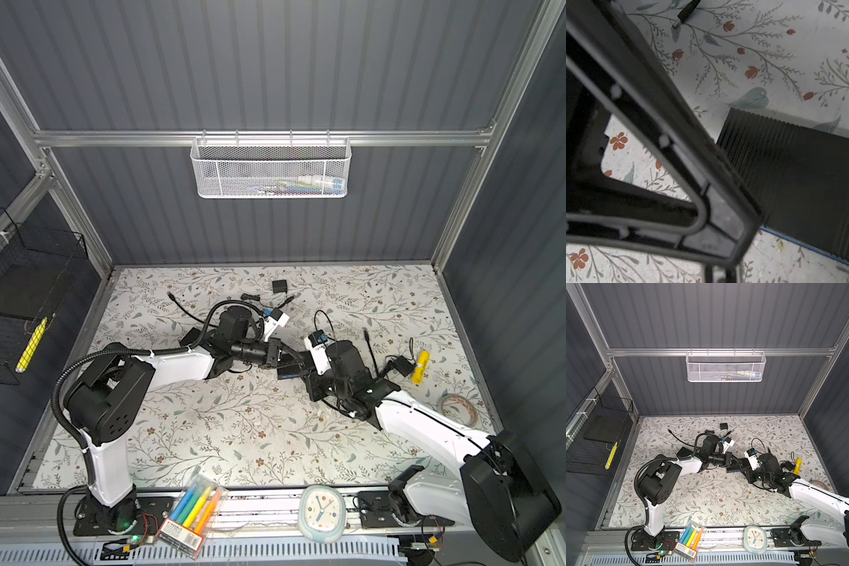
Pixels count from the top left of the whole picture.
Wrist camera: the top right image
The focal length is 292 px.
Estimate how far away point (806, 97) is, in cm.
22.3
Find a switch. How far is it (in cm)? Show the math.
Location: (843, 197)
Opposite edges: (819, 252), (848, 138)
Size in pixels = sqrt((848 - 819)^2 + (252 - 138)^2) = 118 px
Actual size: about 6.6 cm
Depth = focal length * actual size / size in pixels = 292 * 6.6 / 118 = 16.3 cm
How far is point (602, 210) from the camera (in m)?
0.08
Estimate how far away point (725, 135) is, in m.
0.20
